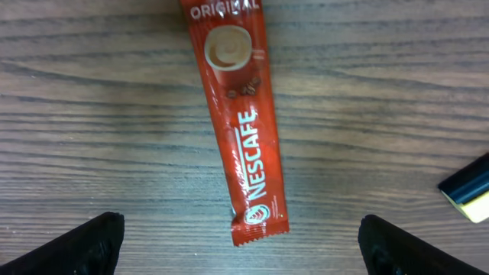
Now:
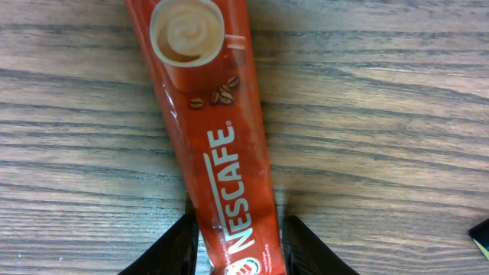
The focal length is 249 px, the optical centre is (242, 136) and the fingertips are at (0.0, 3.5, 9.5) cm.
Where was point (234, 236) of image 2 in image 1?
[253, 187]
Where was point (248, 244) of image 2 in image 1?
[262, 194]
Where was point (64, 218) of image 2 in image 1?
[122, 179]
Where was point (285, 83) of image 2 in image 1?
[297, 81]
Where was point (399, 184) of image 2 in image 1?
[382, 150]
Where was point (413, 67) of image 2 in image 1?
[387, 66]
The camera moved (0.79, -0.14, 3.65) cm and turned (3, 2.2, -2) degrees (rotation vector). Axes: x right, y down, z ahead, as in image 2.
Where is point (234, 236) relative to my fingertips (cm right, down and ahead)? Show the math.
Match in image 1: (253, 187)
Lens distortion: small
With the camera's turn undone = (253, 187) rotated by (-3, -2.2, 2) degrees = (241, 201)
Shift in y = 201 - 236 = -35 px
Pixels from centre = 201 - 136 = 65 px
Depth = (focal length * move down - pixels from centre * move ahead) / shift = (249 * (-0.14) - 65 * 3.65) / (-35) = (-34.86 - 237.25) / (-35) = -272.11 / (-35) = 7.8 cm
Right of the camera = (x - centre x) * depth / focal length = (234 - 242) * 7.8 / 249 = -0.3 cm
Down from the camera = (y - centre y) * depth / focal length = (236 - 136) * 7.8 / 249 = 3.1 cm
From the fingertips = (right, down, depth) - fingertips = (-0.3, 3.1, 7.8) - (0.0, 3.5, 9.5) = (-0.3, -0.4, -1.7) cm
Would the fingertips close on that exact spot? maybe
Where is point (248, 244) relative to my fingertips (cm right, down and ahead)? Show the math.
Match in image 1: (262, 194)
Lens distortion: small
With the camera's turn undone = (262, 194) rotated by (-3, -2.2, 2) degrees = (250, 208)
Shift in y = 208 - 244 = -36 px
Pixels from centre = 208 - 136 = 72 px
Depth = (focal length * move down - pixels from centre * move ahead) / shift = (249 * (-0.14) - 72 * 3.65) / (-36) = (-34.86 - 262.8) / (-36) = -297.66 / (-36) = 8.3 cm
Right of the camera = (x - centre x) * depth / focal length = (248 - 242) * 8.3 / 249 = 0.2 cm
Down from the camera = (y - centre y) * depth / focal length = (244 - 136) * 8.3 / 249 = 3.6 cm
From the fingertips = (right, down, depth) - fingertips = (0.2, 3.6, 8.3) - (0.0, 3.5, 9.5) = (0.2, 0.1, -1.2) cm
Would the fingertips close on that exact spot? yes
